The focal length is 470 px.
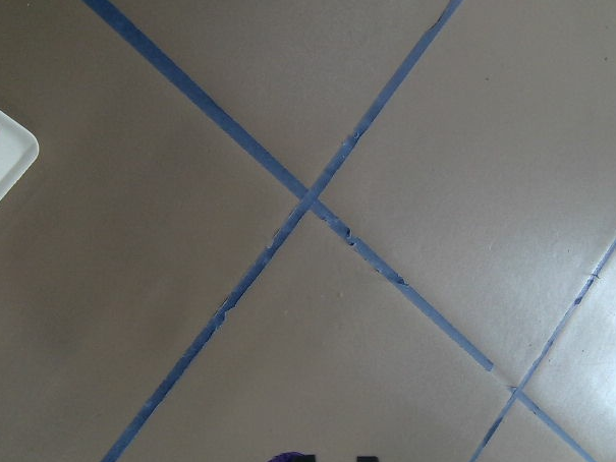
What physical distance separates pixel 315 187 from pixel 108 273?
0.15 m

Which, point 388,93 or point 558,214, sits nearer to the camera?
point 388,93

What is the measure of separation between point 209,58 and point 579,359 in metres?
0.60

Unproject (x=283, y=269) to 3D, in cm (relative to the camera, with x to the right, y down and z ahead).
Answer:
(-1.9, 2.9, 35.9)

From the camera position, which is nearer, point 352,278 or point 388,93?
point 388,93

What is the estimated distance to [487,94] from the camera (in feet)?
1.38

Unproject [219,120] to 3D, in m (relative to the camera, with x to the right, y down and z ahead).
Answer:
(-0.057, -0.072, 0.306)

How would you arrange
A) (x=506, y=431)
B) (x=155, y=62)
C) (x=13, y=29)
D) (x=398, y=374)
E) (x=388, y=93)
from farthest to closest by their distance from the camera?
1. (x=506, y=431)
2. (x=398, y=374)
3. (x=388, y=93)
4. (x=155, y=62)
5. (x=13, y=29)

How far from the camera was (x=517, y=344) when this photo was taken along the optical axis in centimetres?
54.5

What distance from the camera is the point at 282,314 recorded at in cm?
36.9

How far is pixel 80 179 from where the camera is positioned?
27.4cm

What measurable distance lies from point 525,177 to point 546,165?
3.1cm

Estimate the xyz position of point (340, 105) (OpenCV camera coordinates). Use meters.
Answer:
(0.024, -0.093, 0.348)

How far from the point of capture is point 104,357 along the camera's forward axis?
1.008 ft

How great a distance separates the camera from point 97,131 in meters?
0.27

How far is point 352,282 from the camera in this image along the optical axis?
39.7 centimetres

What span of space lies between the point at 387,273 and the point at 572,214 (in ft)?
0.87

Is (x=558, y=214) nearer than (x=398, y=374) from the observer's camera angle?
No

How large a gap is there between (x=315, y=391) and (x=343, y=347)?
0.145 ft

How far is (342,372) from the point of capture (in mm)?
417

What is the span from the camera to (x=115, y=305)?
0.30m

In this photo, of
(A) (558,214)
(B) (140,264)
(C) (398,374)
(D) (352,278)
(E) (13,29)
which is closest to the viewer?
(E) (13,29)

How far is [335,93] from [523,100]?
0.21 metres
